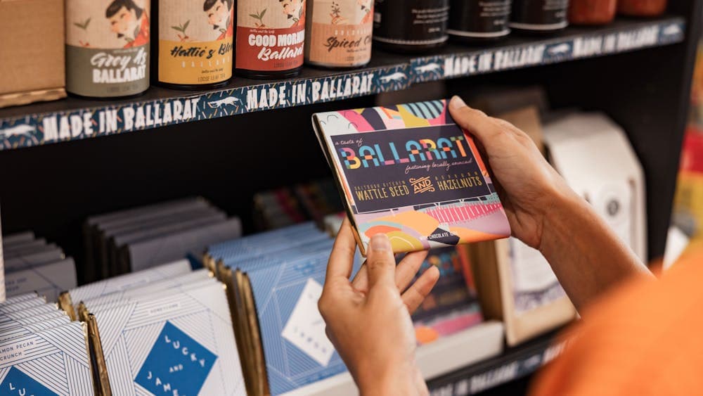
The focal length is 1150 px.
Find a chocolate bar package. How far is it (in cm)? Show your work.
Position in the image: (411, 176)
Edges: (313, 116), (507, 235)
Apparent size = √((507 - 313)² + (235 - 116)²) = 228 px
True size ≈ 17.0 cm
Distance = focal length · true size / apparent size = 1150 · 17.0 / 228 = 85.7 cm
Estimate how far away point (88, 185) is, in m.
1.026
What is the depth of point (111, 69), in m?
0.767
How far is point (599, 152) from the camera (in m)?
1.180
